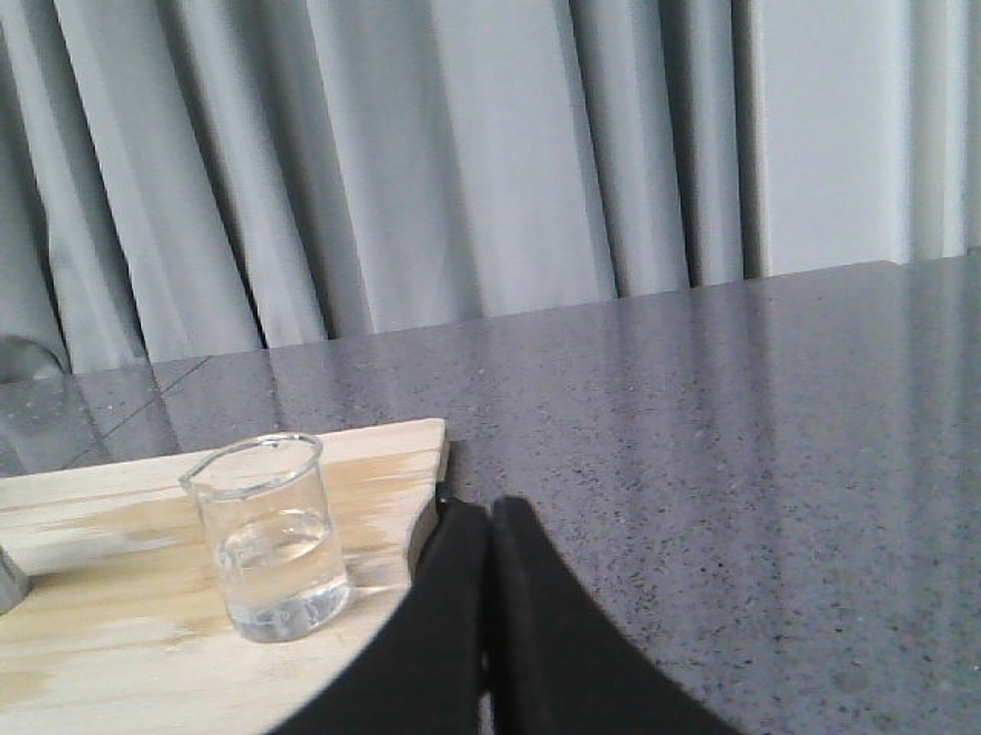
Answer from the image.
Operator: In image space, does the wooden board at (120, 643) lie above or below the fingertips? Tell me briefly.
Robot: The wooden board at (120, 643) appears below the fingertips in the picture.
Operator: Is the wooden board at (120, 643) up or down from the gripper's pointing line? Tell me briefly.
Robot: Move the gripper down.
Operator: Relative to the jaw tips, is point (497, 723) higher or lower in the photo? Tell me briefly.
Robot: Point (497, 723) is lower in the photo.
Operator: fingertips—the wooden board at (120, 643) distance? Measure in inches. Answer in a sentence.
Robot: Right now, the wooden board at (120, 643) is 8.9 in from the gripper tips.
